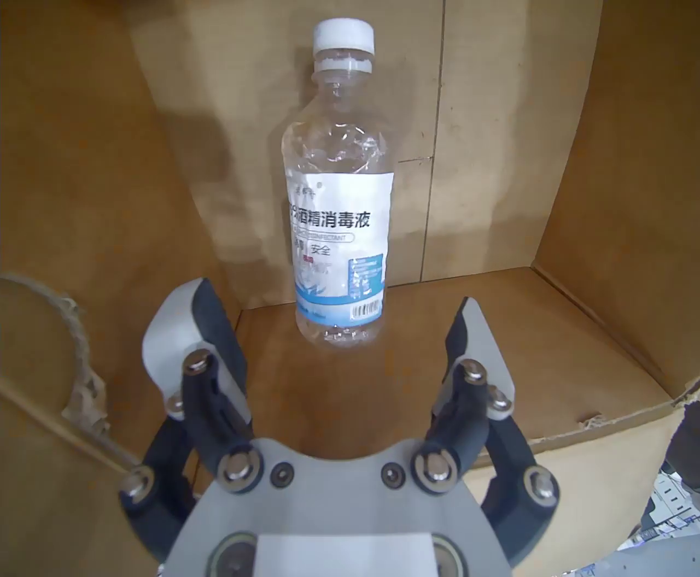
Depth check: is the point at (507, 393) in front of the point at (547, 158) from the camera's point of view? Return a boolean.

true

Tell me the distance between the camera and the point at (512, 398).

3.3 in

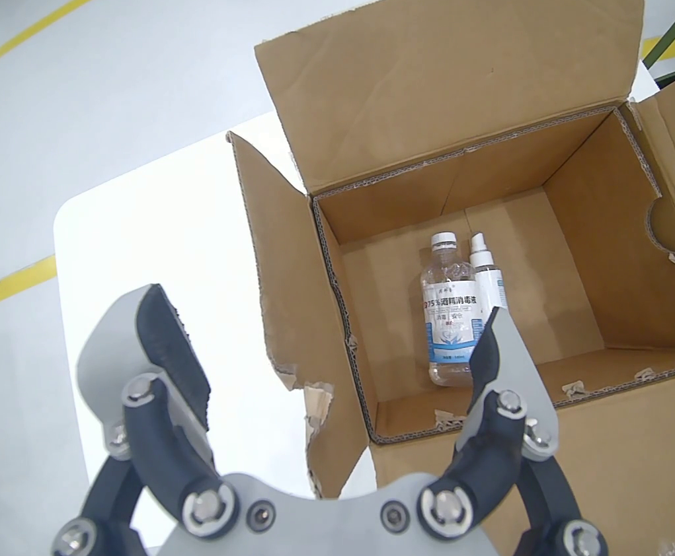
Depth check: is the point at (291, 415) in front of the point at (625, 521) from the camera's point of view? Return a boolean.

false

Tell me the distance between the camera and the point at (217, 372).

17.7 in

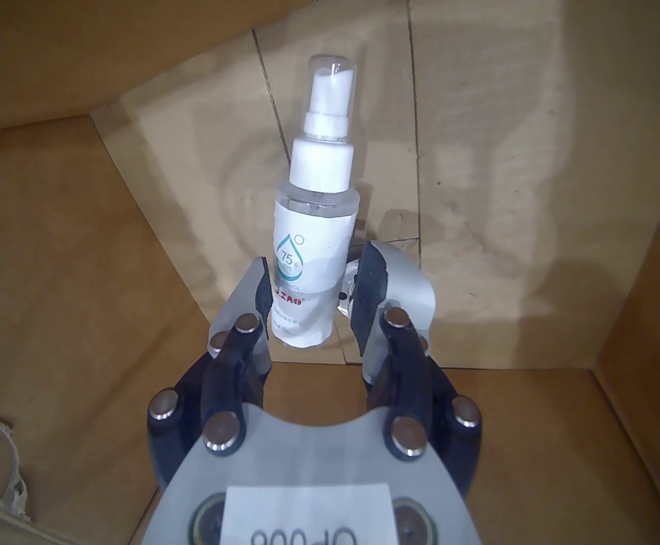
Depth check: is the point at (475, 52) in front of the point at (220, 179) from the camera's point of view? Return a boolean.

true

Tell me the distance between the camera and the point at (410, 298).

3.4 in

